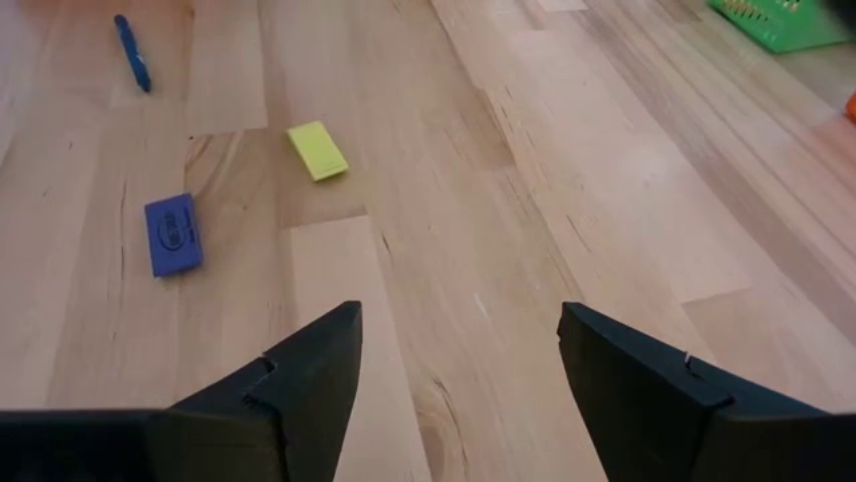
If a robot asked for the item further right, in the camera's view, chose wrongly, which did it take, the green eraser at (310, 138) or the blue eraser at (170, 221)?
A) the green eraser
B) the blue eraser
B
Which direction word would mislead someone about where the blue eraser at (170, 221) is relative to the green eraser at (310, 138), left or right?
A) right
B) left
A
